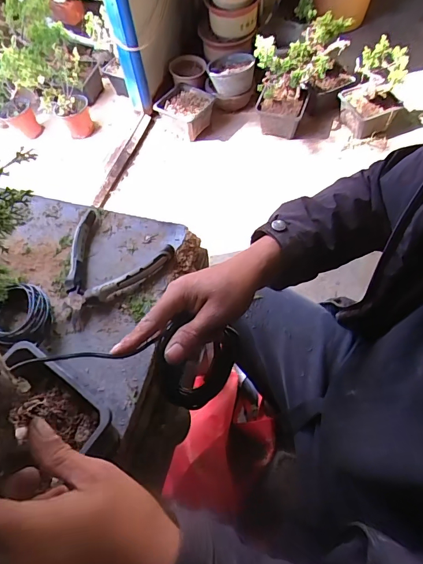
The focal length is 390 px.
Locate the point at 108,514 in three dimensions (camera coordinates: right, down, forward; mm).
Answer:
(-62, 140, 236)

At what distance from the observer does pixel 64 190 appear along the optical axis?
67.48 inches

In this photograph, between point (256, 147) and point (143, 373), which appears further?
point (256, 147)

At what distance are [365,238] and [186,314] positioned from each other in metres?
0.233

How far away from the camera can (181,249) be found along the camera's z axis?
0.486 m

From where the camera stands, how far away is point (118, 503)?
242mm

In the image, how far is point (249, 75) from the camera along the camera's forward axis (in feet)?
5.017

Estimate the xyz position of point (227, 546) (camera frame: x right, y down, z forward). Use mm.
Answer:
(11, 176, 259)

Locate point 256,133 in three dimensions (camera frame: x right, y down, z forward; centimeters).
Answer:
(17.8, -58.2, 153.6)

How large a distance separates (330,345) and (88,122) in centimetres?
135.5

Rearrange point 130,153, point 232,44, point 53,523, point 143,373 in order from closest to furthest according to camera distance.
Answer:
point 53,523
point 143,373
point 130,153
point 232,44

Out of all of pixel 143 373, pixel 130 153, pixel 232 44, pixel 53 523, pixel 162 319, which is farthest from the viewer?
pixel 232 44

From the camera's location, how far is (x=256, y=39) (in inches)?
58.91

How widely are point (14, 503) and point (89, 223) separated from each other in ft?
1.139

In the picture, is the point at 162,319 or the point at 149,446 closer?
the point at 162,319

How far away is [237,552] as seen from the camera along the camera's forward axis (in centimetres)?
25.8

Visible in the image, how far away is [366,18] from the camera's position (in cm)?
203.5

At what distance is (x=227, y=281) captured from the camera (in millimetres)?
377

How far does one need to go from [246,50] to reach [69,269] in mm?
1556

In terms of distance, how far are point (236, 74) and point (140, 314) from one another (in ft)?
4.468

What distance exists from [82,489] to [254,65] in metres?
1.597

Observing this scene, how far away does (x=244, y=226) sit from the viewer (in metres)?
1.604

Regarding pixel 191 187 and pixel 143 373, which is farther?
pixel 191 187
